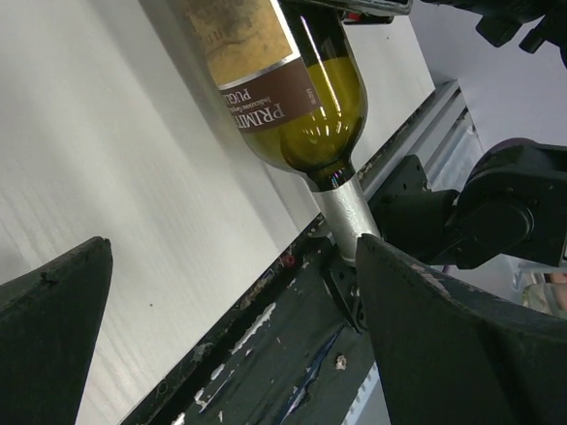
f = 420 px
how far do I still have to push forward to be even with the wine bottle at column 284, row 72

91 mm

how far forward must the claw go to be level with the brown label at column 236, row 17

105 mm

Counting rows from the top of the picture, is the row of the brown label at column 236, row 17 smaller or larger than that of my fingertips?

smaller

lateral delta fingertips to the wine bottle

25 mm to the right

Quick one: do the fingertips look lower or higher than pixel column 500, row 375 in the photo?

higher

